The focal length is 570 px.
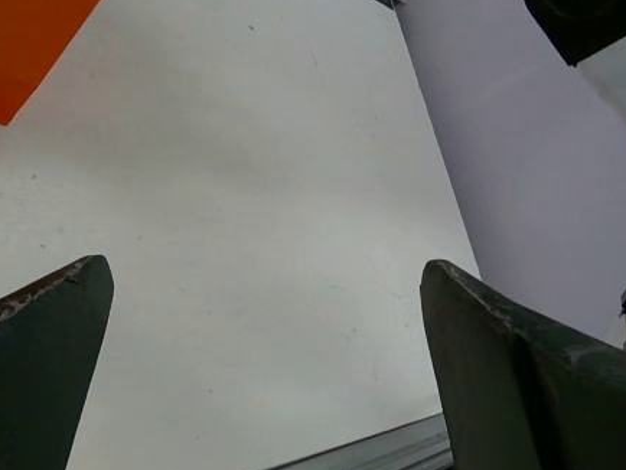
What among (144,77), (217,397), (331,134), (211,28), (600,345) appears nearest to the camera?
(600,345)

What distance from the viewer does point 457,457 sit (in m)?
0.12

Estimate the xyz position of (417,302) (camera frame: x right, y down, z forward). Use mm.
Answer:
(132, 84, 731)

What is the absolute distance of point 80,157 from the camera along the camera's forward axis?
1.468 ft

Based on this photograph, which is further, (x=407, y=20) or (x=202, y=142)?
(x=407, y=20)

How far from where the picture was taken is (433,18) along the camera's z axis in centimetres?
101.5

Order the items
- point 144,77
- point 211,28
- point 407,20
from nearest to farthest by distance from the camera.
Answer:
point 144,77 < point 211,28 < point 407,20

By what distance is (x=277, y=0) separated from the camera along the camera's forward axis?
28.96 inches

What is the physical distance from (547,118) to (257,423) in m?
0.66

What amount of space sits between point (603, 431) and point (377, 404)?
1.861 ft

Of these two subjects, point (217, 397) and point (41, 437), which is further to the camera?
point (217, 397)

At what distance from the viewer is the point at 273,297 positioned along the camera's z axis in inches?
21.79

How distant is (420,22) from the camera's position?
3.390 ft

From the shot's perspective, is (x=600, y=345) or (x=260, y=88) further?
(x=260, y=88)

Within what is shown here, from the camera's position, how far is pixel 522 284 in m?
0.89

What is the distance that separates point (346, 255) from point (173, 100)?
0.26 meters

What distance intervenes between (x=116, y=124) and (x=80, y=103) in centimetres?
3.5

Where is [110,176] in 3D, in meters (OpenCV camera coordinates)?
(-0.169, -0.049, 0.463)

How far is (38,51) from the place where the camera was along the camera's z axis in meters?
0.34

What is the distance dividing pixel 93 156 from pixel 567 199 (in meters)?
0.69

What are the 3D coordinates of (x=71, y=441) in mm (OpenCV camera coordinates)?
(-54, 46, 126)

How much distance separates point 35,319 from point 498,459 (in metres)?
0.09

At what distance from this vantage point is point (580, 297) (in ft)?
2.76
